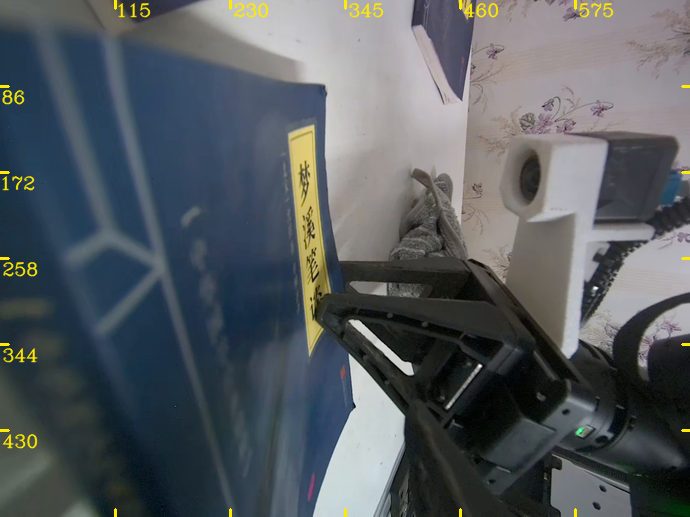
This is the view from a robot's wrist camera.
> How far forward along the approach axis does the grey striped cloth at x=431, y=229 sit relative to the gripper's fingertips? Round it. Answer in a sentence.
I'd say 0.18 meters.
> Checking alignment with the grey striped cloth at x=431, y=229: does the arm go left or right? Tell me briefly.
My answer: right.
